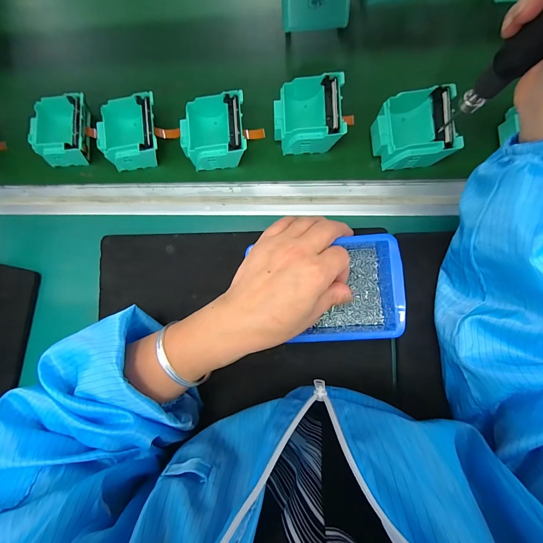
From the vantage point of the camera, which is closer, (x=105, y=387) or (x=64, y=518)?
(x=64, y=518)

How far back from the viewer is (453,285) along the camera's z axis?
0.287 metres

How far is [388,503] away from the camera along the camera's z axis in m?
0.160

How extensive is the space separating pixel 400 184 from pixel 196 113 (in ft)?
0.853

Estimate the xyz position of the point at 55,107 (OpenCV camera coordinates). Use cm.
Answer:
(-28.7, -21.8, 37.6)

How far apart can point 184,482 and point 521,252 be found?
287mm

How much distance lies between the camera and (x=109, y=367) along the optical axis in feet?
0.764

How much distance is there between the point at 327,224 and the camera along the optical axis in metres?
0.261

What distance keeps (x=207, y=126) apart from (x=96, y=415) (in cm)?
32.9

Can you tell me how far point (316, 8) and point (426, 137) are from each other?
200 millimetres

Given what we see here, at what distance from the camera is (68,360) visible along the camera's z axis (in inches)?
10.11

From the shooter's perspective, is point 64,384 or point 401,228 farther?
point 401,228

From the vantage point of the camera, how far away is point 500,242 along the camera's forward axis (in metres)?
0.207

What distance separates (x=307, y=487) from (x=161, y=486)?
0.103 metres

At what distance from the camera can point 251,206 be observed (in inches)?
13.43

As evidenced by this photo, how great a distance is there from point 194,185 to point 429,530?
37.3cm

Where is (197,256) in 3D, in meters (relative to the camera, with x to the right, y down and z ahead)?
(-0.089, -0.018, 0.340)

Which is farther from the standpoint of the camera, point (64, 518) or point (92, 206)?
point (92, 206)

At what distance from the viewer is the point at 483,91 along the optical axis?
241mm

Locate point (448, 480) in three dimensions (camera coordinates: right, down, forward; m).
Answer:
(0.107, 0.126, 0.170)

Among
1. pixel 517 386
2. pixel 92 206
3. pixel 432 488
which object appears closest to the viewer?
pixel 432 488

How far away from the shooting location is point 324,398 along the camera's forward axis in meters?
0.234

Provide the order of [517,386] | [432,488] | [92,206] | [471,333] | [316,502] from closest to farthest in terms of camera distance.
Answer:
[432,488], [316,502], [517,386], [471,333], [92,206]
